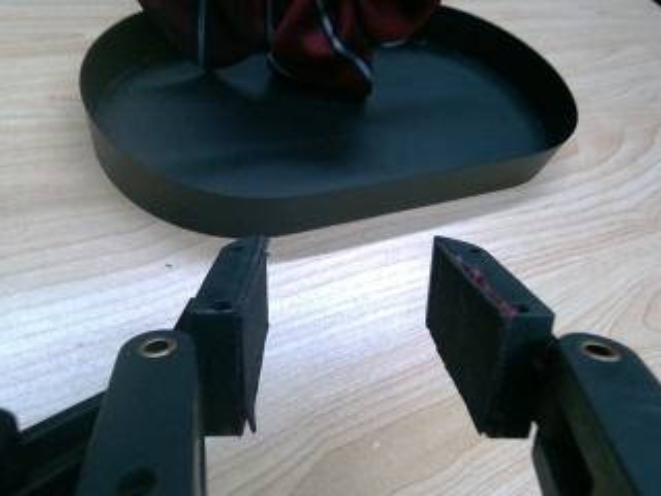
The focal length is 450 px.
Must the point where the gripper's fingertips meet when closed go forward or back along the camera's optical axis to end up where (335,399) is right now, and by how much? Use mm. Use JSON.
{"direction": "forward", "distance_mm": 60}

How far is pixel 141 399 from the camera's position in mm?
57

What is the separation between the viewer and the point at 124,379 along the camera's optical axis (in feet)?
0.20

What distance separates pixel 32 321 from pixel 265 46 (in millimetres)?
182

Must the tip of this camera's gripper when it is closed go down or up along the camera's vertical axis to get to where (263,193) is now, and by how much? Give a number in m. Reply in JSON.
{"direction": "up", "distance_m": 0.035}

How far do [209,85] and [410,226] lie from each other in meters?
0.14

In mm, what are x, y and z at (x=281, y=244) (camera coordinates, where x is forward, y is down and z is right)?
(210, -1, -23)

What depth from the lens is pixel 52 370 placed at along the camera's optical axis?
15.4 centimetres

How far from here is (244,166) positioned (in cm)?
23.0

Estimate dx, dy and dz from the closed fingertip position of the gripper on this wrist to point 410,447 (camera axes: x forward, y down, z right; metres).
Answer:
(0.057, 0.068, 0.027)

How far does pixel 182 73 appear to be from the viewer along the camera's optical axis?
260 millimetres

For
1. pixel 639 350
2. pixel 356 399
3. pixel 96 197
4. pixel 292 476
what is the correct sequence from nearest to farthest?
1. pixel 292 476
2. pixel 356 399
3. pixel 96 197
4. pixel 639 350

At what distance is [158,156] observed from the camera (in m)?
0.22

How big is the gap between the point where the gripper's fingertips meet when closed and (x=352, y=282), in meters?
0.09

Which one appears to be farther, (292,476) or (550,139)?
(550,139)

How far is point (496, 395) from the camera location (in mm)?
77

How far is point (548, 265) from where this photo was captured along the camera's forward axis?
0.25 metres

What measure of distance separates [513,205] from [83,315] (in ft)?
0.76

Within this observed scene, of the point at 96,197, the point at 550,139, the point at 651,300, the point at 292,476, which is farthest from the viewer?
the point at 550,139

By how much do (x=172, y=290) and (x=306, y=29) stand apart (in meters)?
0.15

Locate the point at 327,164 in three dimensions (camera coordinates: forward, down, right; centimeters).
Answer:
(24.6, -4.6, -0.2)

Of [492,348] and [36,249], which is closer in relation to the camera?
[492,348]

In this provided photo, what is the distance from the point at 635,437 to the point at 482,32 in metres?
0.34

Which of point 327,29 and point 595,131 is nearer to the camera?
point 327,29

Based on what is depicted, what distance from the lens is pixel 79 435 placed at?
0.198 ft

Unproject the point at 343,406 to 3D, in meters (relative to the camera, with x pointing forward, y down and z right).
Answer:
(0.173, 0.061, 0.005)

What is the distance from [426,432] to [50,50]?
11.11 inches
